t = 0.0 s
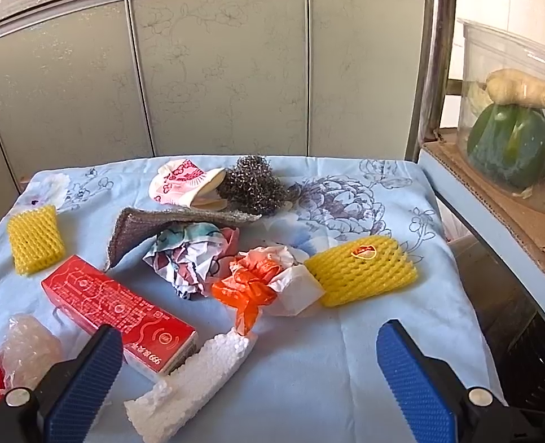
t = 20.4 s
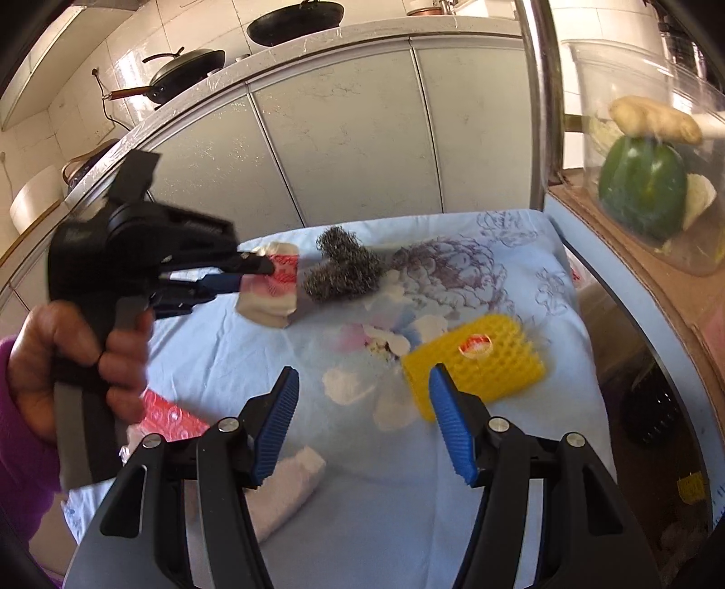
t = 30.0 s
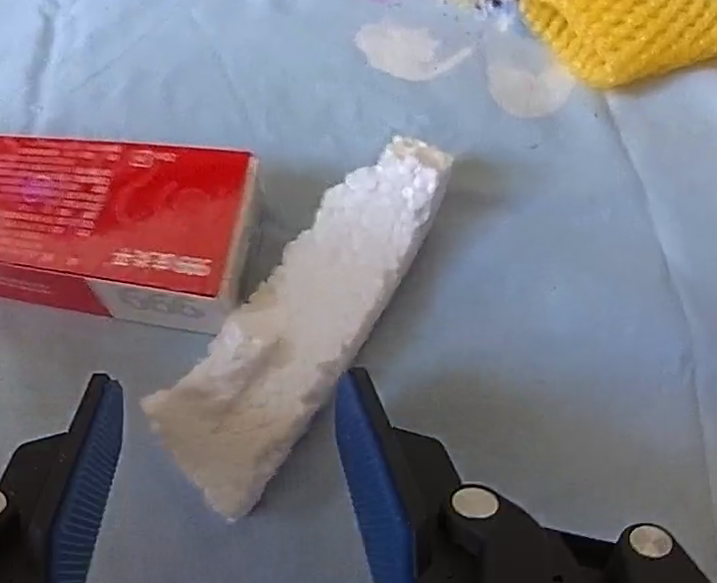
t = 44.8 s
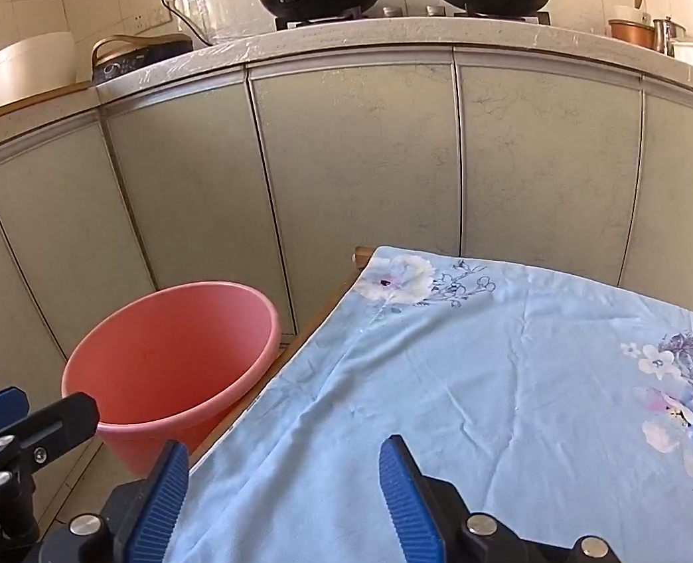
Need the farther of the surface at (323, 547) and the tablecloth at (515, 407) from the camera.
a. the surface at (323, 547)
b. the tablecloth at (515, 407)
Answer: b
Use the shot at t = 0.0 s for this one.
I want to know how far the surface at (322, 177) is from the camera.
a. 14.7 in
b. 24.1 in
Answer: a
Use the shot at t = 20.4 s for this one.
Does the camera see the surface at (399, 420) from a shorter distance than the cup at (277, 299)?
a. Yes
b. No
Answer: a
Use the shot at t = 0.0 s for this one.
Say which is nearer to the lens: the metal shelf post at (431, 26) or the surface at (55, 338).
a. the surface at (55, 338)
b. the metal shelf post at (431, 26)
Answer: a
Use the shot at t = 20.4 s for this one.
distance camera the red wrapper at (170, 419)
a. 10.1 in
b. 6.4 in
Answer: b
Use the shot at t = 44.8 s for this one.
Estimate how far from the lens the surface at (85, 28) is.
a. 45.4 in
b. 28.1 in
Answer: a
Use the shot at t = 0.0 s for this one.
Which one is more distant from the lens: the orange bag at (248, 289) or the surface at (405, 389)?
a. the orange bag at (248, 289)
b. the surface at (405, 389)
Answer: a
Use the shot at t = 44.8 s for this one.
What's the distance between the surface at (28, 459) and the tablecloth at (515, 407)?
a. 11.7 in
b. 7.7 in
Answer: a
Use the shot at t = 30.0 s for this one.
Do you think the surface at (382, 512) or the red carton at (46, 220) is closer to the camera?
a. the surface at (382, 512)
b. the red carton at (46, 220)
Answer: a
